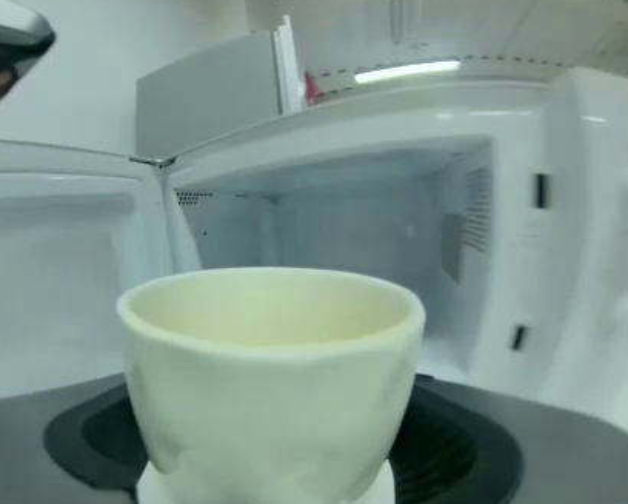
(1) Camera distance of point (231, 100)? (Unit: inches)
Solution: I'd say 21.4 in.
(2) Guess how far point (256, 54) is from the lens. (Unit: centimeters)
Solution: Maybe 51.6 cm.
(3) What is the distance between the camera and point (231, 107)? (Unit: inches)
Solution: Roughly 21.5 in from the viewpoint.
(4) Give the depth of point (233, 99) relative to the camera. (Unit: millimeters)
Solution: That's 543 mm.
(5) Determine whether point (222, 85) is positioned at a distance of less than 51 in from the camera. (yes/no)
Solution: Yes
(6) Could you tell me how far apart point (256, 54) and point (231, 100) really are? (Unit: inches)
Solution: Approximately 5.9 in.
